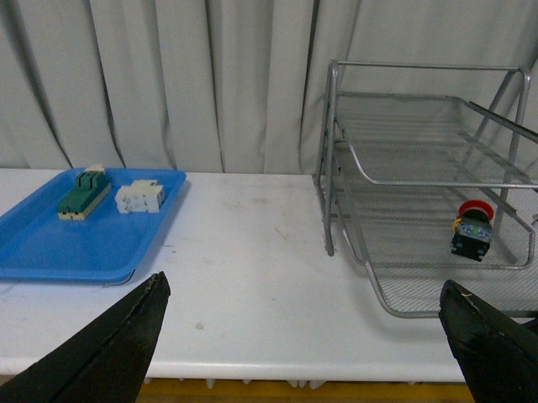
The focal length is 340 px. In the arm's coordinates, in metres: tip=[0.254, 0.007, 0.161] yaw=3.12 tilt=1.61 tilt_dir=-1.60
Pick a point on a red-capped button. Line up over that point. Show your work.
Red-capped button: pixel (472, 227)
Where the gripper would land: below the image
Gap right in the image ≈ 0.227 m
Gap up in the image ≈ 0.241 m
Image right, in the arm's axes = (cos(yaw), sin(yaw)) = (cos(3.12), sin(3.12)) = (-1.000, 0.022)
Image up, in the arm's axes = (-sin(yaw), cos(yaw)) = (-0.022, -1.000)
Move = gap right * image right + gap up * image up = 0.227 * (-1.000, 0.022) + 0.241 * (-0.022, -1.000) = (-0.232, -0.236) m
New position = tip + move = (0.254, 0.007) + (-0.232, -0.236) = (0.022, -0.229) m
Distance to move = sqrt((-0.232)^2 + (-0.236)^2) = 0.331 m
Lined up to begin with (within 0.02 m)? 0.331 >= 0.02, so no
